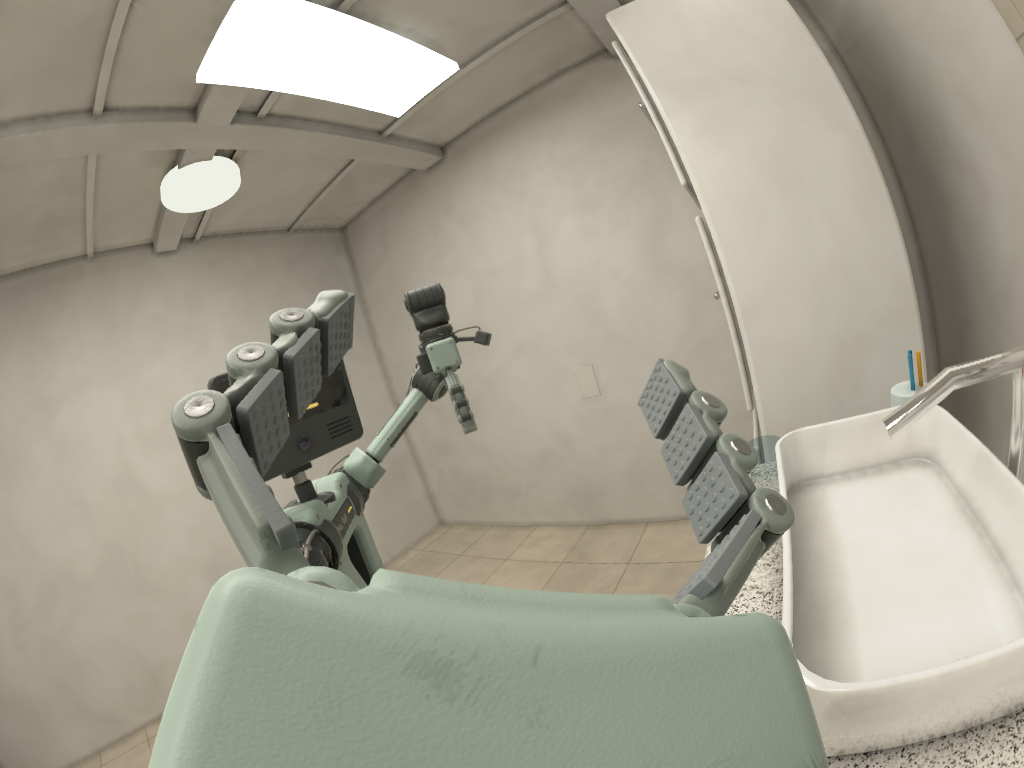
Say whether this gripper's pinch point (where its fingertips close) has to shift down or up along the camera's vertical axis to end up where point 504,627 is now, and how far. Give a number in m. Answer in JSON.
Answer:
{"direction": "down", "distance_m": 0.040}

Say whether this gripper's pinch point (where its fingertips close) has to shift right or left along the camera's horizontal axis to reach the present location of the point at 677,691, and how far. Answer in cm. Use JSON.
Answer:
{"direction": "right", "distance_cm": 2.1}

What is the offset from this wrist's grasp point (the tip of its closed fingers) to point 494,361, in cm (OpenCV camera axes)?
(-10.6, -12.6, 233.3)

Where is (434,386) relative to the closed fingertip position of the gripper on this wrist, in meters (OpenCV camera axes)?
(-0.186, 0.019, 0.815)

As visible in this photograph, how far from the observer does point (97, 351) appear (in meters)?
1.359

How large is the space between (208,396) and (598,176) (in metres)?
2.115

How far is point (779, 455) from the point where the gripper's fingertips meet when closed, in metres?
0.568

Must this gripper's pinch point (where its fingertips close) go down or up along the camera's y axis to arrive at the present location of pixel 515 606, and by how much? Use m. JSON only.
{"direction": "down", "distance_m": 0.041}

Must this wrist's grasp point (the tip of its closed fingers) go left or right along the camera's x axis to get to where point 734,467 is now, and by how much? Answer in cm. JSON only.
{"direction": "right", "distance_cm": 6.6}

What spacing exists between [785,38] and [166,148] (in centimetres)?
227.0

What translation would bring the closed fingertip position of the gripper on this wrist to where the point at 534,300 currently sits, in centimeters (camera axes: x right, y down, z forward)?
(12.8, -45.5, 207.6)

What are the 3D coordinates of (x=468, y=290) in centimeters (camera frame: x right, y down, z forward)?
(-27.0, -57.9, 244.4)

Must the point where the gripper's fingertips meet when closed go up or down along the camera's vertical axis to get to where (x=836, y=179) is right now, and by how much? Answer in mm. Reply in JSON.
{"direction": "up", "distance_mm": 559}

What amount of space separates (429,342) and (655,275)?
149.8 centimetres

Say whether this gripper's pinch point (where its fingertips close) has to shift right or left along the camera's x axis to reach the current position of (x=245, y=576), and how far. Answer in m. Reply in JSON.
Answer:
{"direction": "left", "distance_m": 0.028}

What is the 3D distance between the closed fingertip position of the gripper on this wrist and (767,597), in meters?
0.507

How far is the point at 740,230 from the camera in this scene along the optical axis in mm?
969

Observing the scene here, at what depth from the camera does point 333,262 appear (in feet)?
9.288

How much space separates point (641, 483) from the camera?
7.110 ft

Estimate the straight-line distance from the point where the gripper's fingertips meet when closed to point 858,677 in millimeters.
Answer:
451
